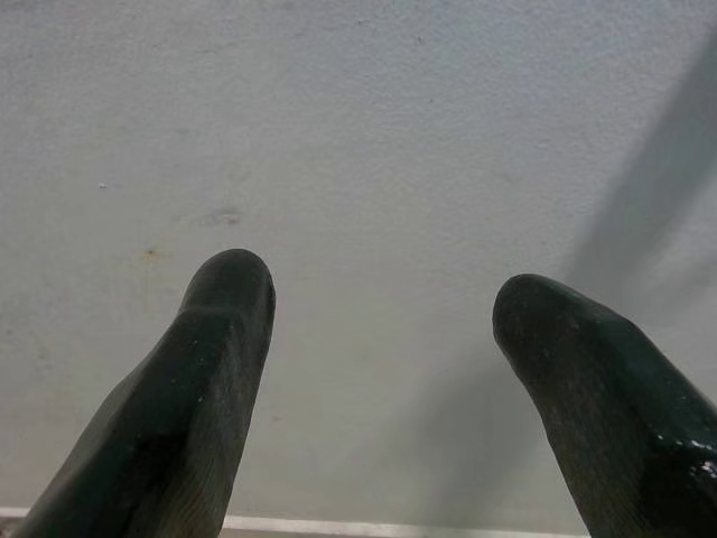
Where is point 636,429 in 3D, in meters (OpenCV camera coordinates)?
(0.036, 0.021, 0.060)

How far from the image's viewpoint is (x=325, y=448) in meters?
0.572

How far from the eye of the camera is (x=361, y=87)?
0.858ft

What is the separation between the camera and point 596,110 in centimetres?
25.7

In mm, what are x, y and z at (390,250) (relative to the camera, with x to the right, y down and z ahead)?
(20, -15, 343)

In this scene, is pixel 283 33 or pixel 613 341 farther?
pixel 283 33

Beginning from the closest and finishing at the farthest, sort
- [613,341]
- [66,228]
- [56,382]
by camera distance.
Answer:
[613,341]
[66,228]
[56,382]

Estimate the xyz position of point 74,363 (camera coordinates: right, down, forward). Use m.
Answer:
(-0.323, 0.104, 0.504)

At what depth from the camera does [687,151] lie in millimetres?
266

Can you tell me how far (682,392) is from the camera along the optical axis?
0.201ft

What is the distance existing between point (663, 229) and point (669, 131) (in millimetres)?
72

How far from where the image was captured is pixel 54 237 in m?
0.372

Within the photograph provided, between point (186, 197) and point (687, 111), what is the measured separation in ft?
1.051

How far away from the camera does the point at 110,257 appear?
14.96 inches

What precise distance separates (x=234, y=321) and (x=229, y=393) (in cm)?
1.2

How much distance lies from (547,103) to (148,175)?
0.868 feet

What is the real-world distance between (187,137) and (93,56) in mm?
66

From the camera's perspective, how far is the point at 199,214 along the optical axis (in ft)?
1.110

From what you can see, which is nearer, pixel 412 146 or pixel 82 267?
pixel 412 146

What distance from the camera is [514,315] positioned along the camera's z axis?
3.90 inches

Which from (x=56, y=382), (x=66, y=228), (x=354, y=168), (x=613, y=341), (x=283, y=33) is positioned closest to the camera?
(x=613, y=341)

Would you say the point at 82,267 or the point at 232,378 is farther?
the point at 82,267

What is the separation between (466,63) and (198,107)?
162 mm
